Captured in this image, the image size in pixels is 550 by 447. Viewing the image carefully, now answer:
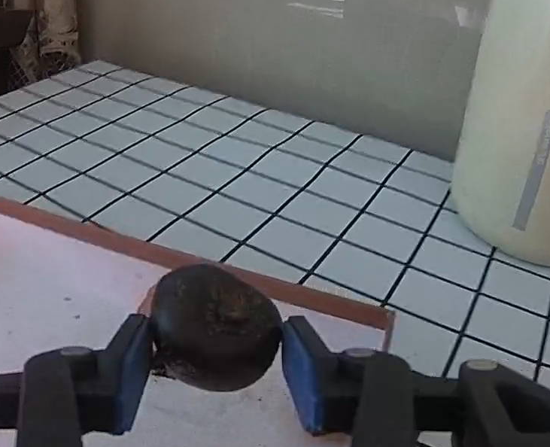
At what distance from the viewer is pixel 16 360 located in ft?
0.799

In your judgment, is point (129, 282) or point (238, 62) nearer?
point (129, 282)

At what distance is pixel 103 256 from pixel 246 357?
0.528 ft

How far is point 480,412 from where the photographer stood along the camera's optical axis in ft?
0.253

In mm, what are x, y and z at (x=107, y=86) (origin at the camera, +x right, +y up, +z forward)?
(-171, 141, 547)

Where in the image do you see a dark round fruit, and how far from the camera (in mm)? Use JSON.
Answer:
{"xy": [217, 317], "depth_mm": 134}

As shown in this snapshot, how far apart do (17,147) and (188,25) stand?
0.243m

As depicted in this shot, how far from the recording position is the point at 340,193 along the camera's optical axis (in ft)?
1.323

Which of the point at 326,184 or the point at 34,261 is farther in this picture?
the point at 326,184

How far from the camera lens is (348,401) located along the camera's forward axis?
0.318 feet

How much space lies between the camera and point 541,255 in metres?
0.337

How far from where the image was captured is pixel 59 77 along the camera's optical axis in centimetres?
56.5

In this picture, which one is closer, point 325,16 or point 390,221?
point 390,221

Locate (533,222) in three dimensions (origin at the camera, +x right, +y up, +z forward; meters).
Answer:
(0.163, -0.001, 0.326)

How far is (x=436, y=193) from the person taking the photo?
41.6 cm

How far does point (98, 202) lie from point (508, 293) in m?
0.274

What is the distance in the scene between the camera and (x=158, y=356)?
0.437ft

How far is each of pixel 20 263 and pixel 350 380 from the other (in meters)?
0.245
